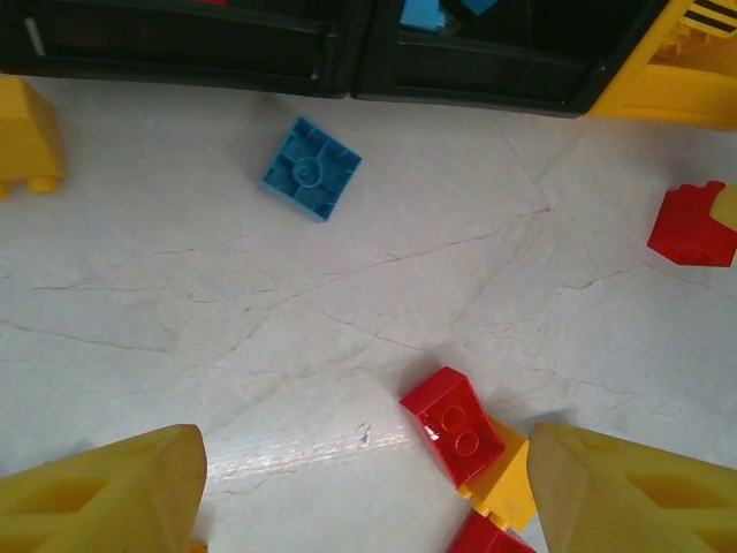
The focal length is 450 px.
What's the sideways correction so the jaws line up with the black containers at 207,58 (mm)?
left by 55
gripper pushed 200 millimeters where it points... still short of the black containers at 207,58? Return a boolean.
false
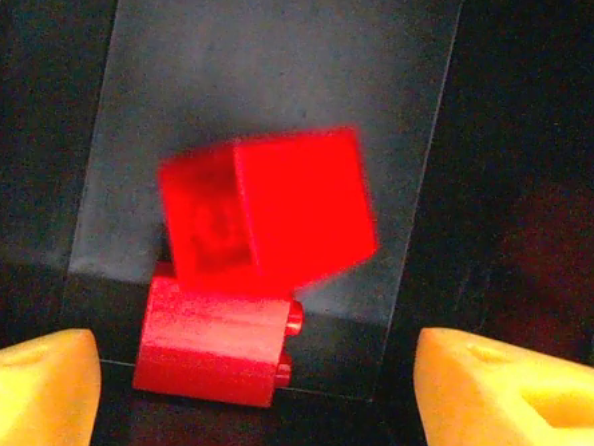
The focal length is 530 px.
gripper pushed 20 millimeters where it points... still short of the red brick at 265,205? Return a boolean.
true
